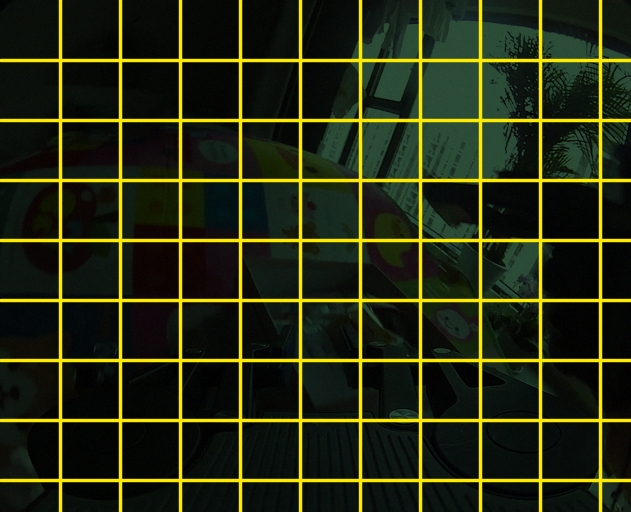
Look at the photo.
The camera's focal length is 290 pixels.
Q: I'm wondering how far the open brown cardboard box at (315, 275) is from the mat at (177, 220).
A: Approximately 19.9 cm.
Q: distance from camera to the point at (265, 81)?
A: Approximately 70.5 cm.
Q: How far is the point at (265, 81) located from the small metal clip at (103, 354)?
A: Approximately 76.9 cm.
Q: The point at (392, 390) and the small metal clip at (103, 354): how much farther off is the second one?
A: Approximately 14.2 cm.
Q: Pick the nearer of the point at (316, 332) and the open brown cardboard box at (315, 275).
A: The point at (316, 332).
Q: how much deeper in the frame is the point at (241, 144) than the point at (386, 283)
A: Approximately 11.7 cm.
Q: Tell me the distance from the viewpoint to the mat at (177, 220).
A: Approximately 36.2 cm.
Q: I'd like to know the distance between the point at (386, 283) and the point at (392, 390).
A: Approximately 33.3 cm.
